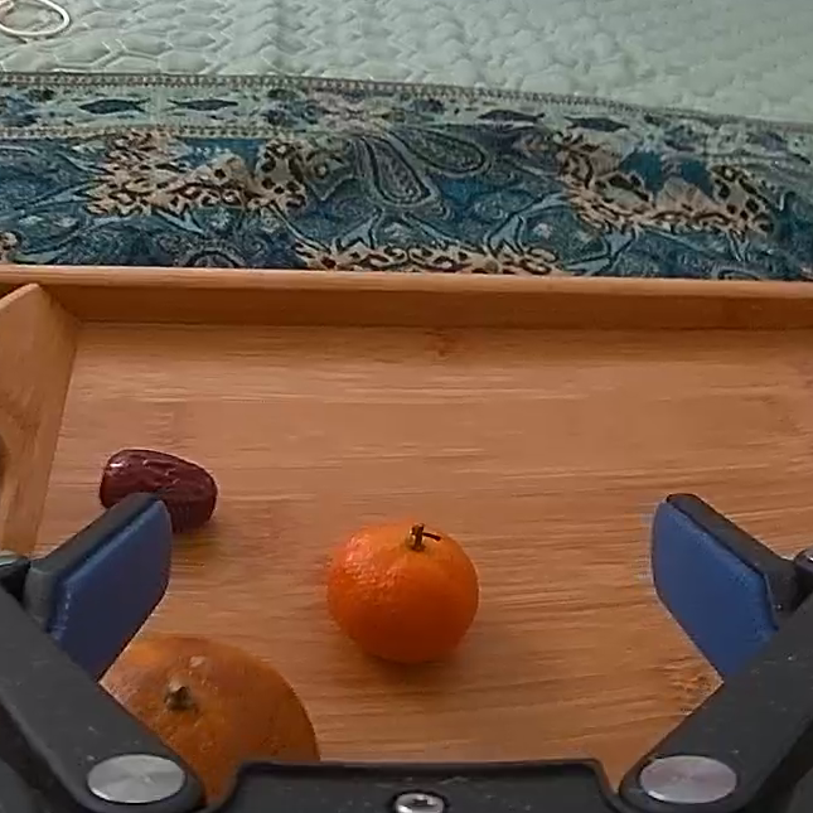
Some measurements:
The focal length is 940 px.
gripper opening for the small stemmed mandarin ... 3.6 cm
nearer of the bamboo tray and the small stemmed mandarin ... the small stemmed mandarin
